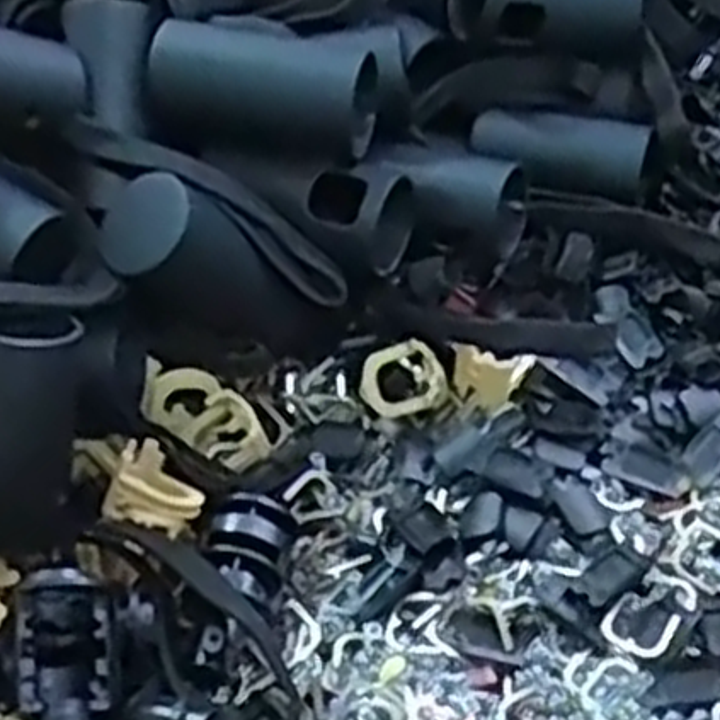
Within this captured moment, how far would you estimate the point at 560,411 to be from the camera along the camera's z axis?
1.237 feet

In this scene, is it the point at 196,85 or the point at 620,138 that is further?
the point at 620,138

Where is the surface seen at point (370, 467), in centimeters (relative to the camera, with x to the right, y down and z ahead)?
(0.3, 3.3, 37.4)

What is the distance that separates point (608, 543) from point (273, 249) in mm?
129

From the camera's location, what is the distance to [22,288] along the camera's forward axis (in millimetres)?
330

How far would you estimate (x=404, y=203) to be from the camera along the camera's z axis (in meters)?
0.383

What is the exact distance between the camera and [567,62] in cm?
42.9

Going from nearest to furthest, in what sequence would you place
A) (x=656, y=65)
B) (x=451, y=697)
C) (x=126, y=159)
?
(x=451, y=697), (x=126, y=159), (x=656, y=65)

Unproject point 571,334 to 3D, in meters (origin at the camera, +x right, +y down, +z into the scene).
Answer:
(0.063, -0.008, 0.362)

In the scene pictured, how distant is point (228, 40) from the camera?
36.7 cm

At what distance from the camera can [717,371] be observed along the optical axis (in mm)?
381

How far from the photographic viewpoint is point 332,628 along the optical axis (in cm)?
34.0

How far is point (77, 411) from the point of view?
34.2 cm

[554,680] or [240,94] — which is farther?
[240,94]

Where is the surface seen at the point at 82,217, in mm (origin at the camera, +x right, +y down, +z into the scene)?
(-79, -40, 366)

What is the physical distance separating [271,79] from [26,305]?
96mm

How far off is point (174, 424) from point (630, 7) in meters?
0.213

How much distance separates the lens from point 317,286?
1.201 feet

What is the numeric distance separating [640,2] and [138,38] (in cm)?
17.6

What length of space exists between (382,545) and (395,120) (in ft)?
0.461

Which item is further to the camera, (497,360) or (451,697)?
(497,360)

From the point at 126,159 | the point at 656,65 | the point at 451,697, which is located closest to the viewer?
the point at 451,697

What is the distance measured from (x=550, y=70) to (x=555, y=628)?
0.200 meters
